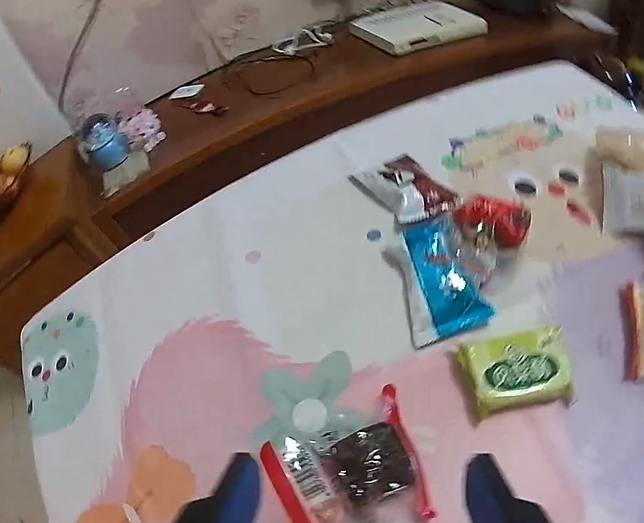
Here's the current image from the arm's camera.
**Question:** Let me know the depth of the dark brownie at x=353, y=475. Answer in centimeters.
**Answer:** Roughly 20.0 centimeters from the viewpoint.

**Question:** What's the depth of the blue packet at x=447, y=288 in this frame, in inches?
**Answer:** Roughly 9.7 inches from the viewpoint.

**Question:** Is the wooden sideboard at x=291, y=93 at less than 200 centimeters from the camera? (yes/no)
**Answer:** Yes

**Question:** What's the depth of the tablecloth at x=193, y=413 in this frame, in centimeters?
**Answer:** Somewhere near 25.3 centimeters.

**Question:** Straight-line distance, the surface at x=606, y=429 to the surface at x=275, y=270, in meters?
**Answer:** The distance is about 0.243 meters.

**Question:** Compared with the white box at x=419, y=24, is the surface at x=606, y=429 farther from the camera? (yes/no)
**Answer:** No

